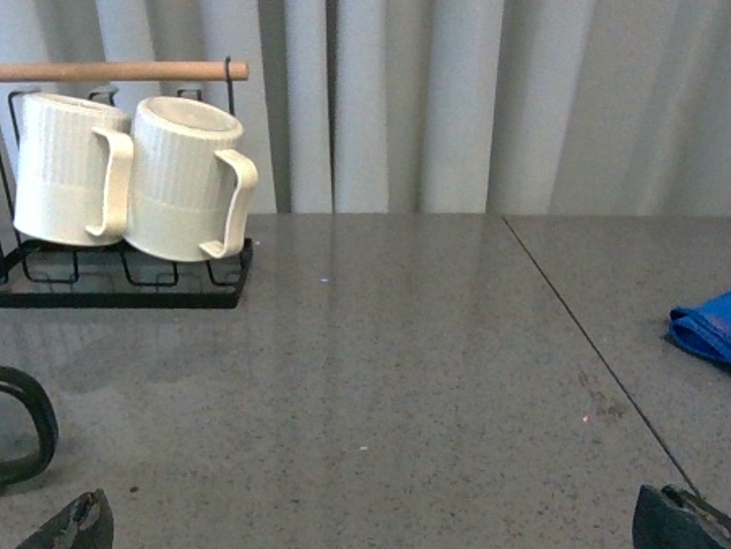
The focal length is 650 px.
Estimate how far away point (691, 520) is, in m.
0.085
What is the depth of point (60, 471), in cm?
34.1
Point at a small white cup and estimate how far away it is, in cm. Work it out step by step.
Pixel: (75, 146)
Edge pixels: (66, 244), (80, 99)
Apparent size = √((80 − 66)² + (244 − 99)²) = 146 px
Physical size ≈ 10.0 cm
Distance from the camera = focal length × physical size / apparent size = 650 × 10.0 / 146 = 44.5 cm
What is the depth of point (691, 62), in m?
0.660
